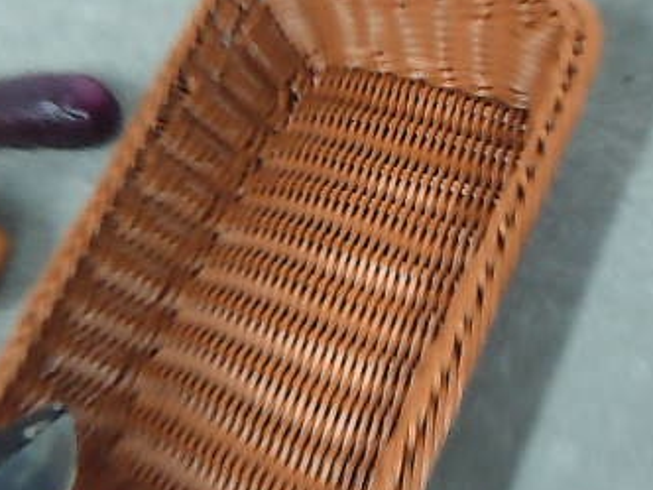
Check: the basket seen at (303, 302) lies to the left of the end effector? yes
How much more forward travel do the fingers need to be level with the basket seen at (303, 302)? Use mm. 248
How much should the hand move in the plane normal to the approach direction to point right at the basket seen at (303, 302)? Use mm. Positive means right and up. -42, -90
